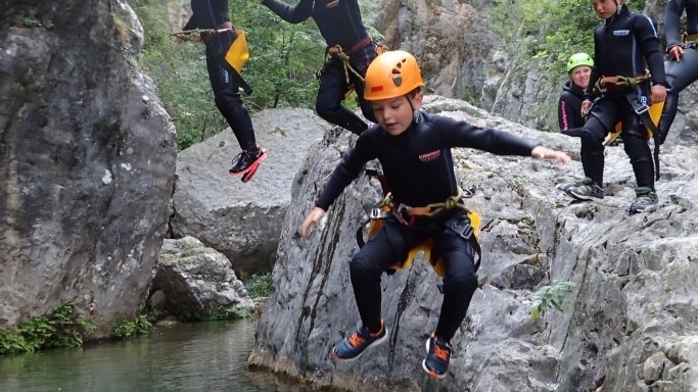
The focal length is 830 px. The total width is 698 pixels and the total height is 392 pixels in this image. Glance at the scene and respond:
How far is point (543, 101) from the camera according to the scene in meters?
24.3

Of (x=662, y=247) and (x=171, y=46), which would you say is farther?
(x=171, y=46)

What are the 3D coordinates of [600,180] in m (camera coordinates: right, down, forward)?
(2.19, -0.14, 7.15)

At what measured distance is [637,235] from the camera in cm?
603

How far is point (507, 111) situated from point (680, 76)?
805 inches

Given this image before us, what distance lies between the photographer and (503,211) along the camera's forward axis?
7.58m

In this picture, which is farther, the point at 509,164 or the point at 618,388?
the point at 509,164

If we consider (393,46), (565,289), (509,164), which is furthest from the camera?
(393,46)

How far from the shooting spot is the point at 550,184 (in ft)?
26.5

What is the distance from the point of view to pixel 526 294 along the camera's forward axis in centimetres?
694

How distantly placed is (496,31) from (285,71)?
19.5 metres

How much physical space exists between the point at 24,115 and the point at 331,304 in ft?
24.1

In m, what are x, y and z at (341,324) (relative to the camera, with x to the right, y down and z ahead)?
(-0.07, 1.28, 8.32)

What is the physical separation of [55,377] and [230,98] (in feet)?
16.0

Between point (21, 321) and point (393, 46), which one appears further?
point (393, 46)

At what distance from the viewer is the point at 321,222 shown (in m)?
9.57

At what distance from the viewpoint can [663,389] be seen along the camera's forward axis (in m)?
4.86

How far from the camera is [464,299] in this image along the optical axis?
5485mm

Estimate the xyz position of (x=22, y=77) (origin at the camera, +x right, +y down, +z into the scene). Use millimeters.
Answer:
(-4993, -1830, 13176)

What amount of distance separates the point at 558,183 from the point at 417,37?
29.0 metres

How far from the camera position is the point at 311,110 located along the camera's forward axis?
20.8m

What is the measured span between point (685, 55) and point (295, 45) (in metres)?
14.5

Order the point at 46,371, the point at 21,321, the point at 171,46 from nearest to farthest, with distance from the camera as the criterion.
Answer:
the point at 46,371 < the point at 21,321 < the point at 171,46
